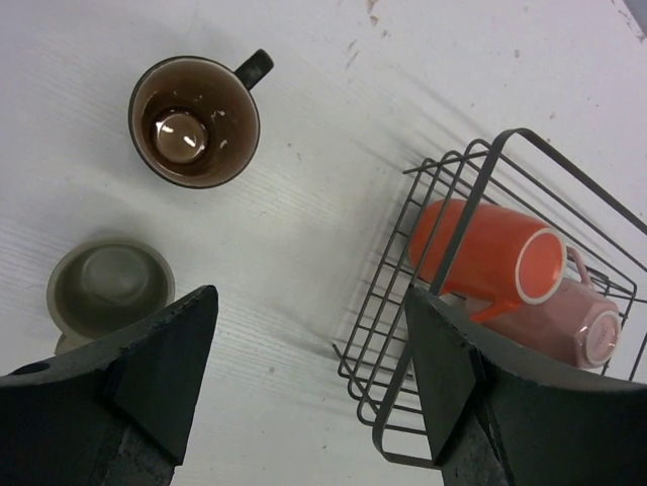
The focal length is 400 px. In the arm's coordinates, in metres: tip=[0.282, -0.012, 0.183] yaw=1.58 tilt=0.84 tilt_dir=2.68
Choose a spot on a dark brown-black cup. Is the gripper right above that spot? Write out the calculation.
Dark brown-black cup: pixel (194, 122)
Where the gripper would land: (212, 254)
Gap right in the picture ≈ -0.013 m
Gap up in the picture ≈ 0.096 m
Picture right, in the arm's axes = (cos(yaw), sin(yaw)) = (cos(1.58), sin(1.58)) = (-0.009, 1.000)
Picture up, in the arm's axes = (-sin(yaw), cos(yaw)) = (-1.000, -0.009)
Move = gap right × picture right + gap up × picture up = -0.013 × (-0.009, 1.000) + 0.096 × (-1.000, -0.009) = (-0.096, -0.014) m
Target = tip + move = (0.282, -0.012) + (-0.096, -0.014) = (0.186, -0.026) m
Distance to move = √((-0.096)² + (-0.014)²) = 0.097 m
Lined up (within 0.02 m)? 0.097 ≥ 0.02, so no
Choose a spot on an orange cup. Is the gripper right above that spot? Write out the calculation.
Orange cup: pixel (509, 265)
Where the gripper would land: (212, 254)
Gap right in the picture ≈ 0.178 m
Gap up in the picture ≈ -0.002 m
Picture right, in the arm's axes = (cos(yaw), sin(yaw)) = (cos(1.58), sin(1.58)) = (-0.009, 1.000)
Picture up, in the arm's axes = (-sin(yaw), cos(yaw)) = (-1.000, -0.009)
Move = gap right × picture right + gap up × picture up = 0.178 × (-0.009, 1.000) + (-0.002) × (-1.000, -0.009) = (0.000, 0.178) m
Target = tip + move = (0.282, -0.012) + (0.000, 0.178) = (0.282, 0.166) m
Distance to move = √(0.000² + 0.178²) = 0.178 m
Lined up (within 0.02 m)? 0.178 ≥ 0.02, so no
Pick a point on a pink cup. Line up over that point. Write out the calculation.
Pink cup: pixel (573, 328)
Where the gripper would land: (212, 254)
Gap right in the picture ≈ 0.253 m
Gap up in the picture ≈ -0.056 m
Picture right, in the arm's axes = (cos(yaw), sin(yaw)) = (cos(1.58), sin(1.58)) = (-0.009, 1.000)
Picture up, in the arm's axes = (-sin(yaw), cos(yaw)) = (-1.000, -0.009)
Move = gap right × picture right + gap up × picture up = 0.253 × (-0.009, 1.000) + (-0.056) × (-1.000, -0.009) = (0.054, 0.254) m
Target = tip + move = (0.282, -0.012) + (0.054, 0.254) = (0.336, 0.242) m
Distance to move = √(0.054² + 0.254²) = 0.260 m
Lined up already (within 0.02 m)? 0.260 ≥ 0.02, so no
